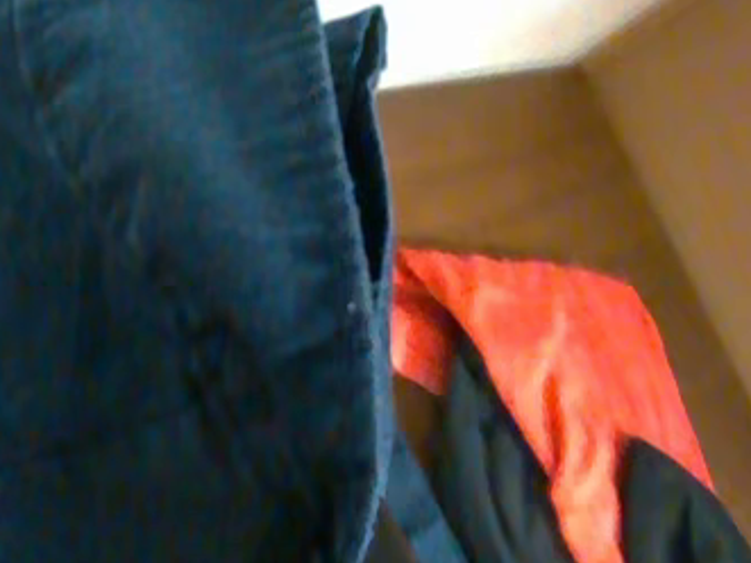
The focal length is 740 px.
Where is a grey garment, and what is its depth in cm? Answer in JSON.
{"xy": [493, 484], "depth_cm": 35.0}
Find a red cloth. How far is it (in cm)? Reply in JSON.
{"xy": [557, 325], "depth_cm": 39.7}
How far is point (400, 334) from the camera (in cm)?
38.0
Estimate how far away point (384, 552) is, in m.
0.073
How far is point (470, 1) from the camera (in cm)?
38.2
